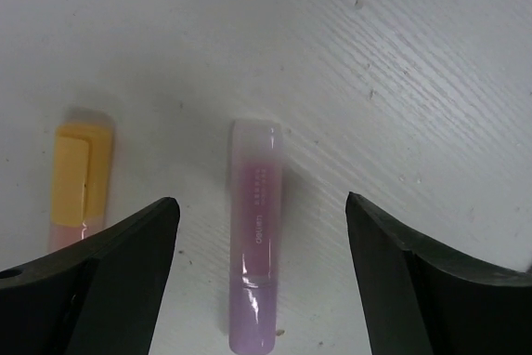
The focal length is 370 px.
Input: what sideways move puts the gripper in line with the purple marker seen at (255, 247), in metres?
Output: 0.004 m left
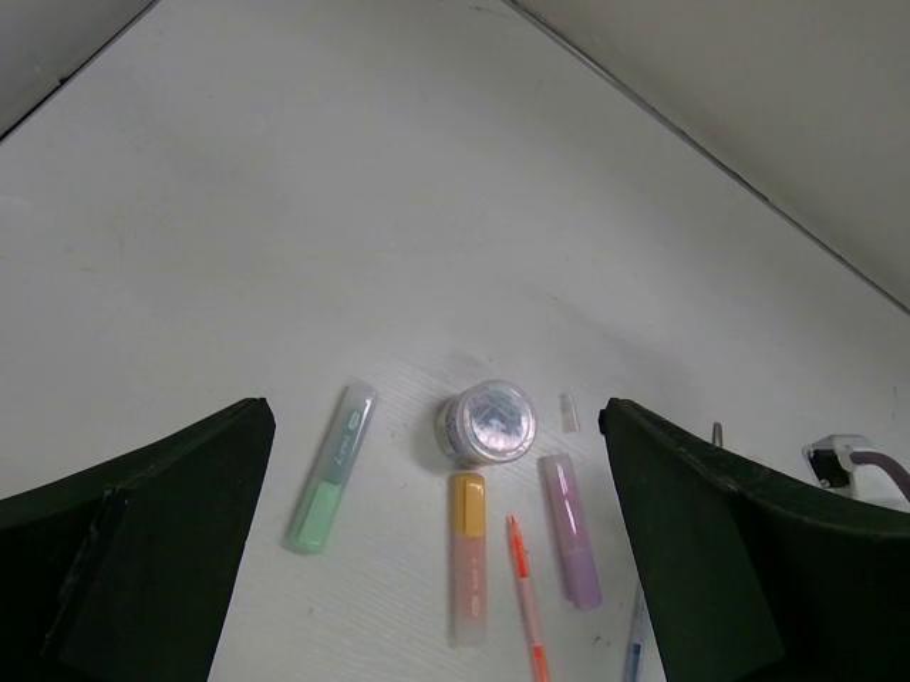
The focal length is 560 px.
Input: what sideways move puts the gripper in line with the green marker seen at (330, 469), in metres?
Output: 0.081 m left
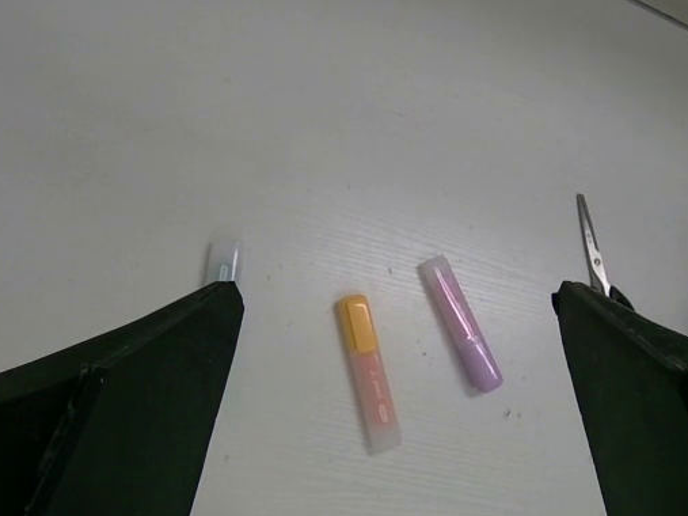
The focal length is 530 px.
Input: what sideways move puts the gripper in line with the purple marker seen at (460, 342), in metres?
Output: 0.040 m right
